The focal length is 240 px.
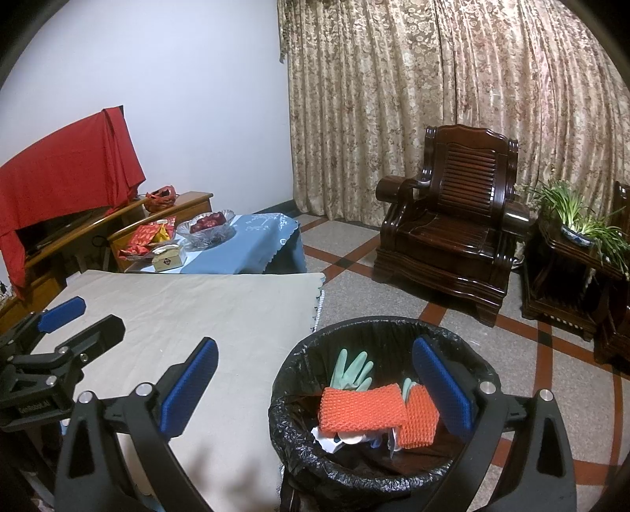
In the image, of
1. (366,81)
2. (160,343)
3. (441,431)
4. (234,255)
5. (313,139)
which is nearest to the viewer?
(441,431)

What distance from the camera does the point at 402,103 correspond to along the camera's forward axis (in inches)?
62.50

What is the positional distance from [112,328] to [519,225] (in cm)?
123.7

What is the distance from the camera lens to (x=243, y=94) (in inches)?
73.66

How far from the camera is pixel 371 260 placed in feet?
5.66

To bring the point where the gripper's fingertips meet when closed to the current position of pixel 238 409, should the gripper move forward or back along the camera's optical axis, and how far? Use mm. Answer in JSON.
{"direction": "forward", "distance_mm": 205}

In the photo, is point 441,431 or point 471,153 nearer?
point 441,431

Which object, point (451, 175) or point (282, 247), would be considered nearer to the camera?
point (282, 247)

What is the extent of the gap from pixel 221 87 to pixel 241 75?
28.0 cm

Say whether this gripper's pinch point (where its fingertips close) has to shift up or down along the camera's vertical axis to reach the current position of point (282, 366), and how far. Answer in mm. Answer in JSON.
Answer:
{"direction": "down", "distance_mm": 122}

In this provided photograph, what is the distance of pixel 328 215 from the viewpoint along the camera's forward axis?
2.58m

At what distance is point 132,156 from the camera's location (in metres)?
1.12

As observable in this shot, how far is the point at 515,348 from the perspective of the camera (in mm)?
859

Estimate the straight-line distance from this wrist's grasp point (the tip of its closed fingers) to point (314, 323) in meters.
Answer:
0.42

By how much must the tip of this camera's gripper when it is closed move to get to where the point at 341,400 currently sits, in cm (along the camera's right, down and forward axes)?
(4.4, 19.0, 24.3)

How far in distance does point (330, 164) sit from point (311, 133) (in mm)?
436

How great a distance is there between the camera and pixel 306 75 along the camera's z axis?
1.96 m

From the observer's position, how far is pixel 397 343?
450 mm

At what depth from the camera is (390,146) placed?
1.86 meters

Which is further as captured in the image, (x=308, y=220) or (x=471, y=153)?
(x=308, y=220)

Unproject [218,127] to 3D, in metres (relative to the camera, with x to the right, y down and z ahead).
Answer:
(-0.895, -1.303, 1.833)

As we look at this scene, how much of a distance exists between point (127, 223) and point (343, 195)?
6.451ft

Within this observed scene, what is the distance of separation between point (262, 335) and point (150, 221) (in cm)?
135.8

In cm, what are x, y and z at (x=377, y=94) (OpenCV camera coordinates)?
(54.8, -154.2, 168.2)

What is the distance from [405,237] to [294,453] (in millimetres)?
1203

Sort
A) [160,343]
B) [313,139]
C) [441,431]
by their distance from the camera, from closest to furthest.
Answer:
[441,431] < [160,343] < [313,139]

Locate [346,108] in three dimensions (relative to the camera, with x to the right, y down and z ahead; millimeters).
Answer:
(295, -1514, 1906)
